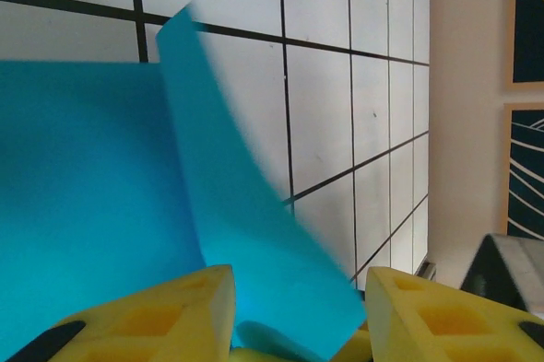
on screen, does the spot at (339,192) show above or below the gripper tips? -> above
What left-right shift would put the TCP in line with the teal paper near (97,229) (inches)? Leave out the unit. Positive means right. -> -2.8
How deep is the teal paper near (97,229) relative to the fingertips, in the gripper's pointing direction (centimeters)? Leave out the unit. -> 3.4
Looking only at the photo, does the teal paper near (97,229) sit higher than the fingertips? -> yes
